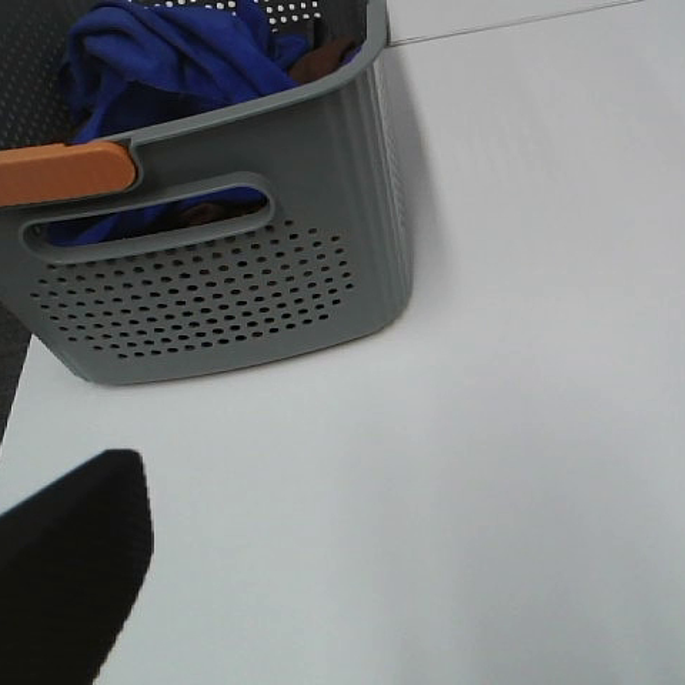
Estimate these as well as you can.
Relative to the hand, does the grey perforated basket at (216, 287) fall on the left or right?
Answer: left
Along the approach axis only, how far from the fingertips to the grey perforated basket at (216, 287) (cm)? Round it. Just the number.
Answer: 27
